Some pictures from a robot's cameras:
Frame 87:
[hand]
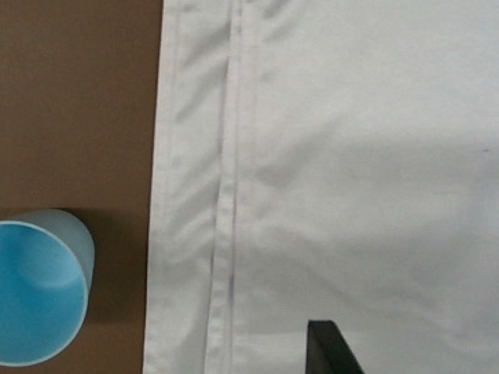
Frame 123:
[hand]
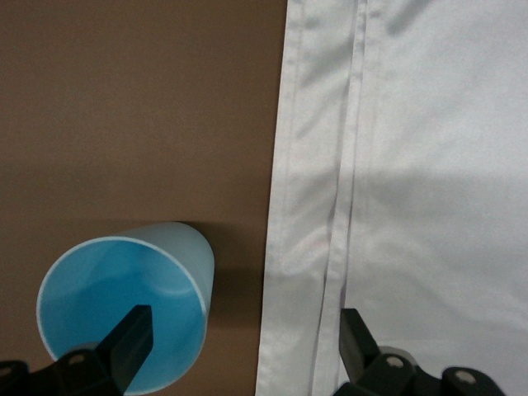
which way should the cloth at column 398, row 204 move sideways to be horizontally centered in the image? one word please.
left
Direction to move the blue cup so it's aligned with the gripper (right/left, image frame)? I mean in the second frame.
right
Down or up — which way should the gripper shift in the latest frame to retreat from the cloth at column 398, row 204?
down
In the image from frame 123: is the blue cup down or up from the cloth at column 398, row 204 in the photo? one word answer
down
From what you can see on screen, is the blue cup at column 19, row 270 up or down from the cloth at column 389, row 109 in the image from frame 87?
down
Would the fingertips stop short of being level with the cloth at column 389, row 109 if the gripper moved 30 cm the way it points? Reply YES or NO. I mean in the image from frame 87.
NO
